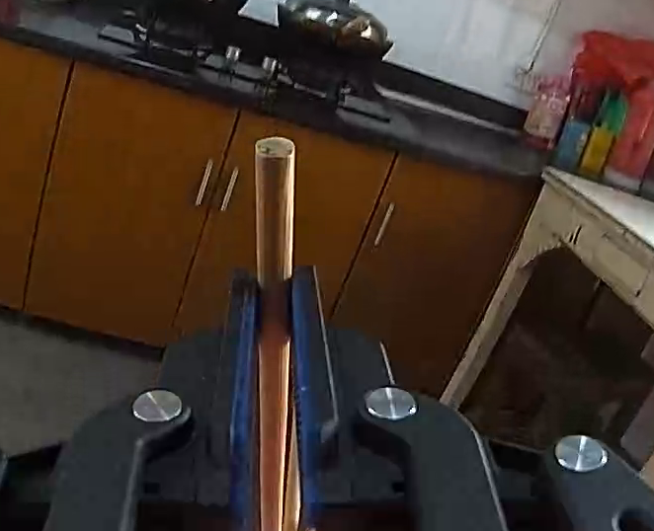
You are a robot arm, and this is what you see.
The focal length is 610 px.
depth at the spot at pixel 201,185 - 134.2 cm
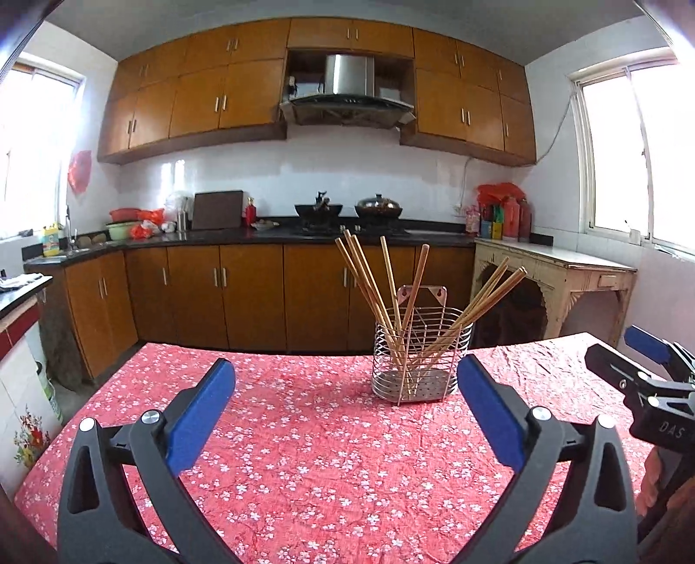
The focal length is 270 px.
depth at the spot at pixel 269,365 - 46.8 cm
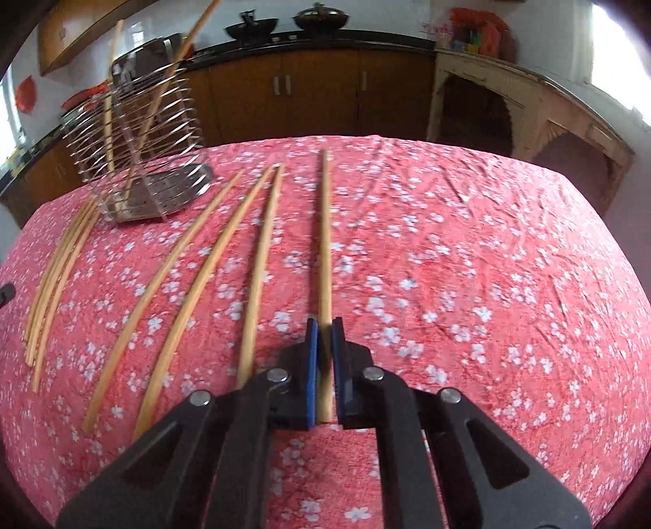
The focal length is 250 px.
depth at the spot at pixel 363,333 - 13.1 cm
